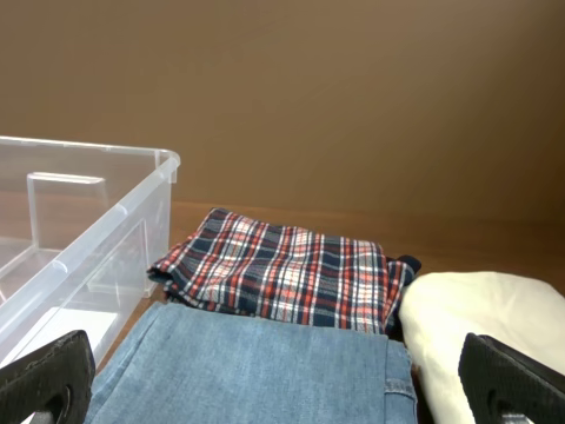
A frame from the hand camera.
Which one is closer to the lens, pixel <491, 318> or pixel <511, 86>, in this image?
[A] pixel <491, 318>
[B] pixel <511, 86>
A

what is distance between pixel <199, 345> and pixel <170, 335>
1.0 in

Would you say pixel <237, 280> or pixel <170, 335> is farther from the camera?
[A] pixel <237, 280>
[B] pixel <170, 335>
A

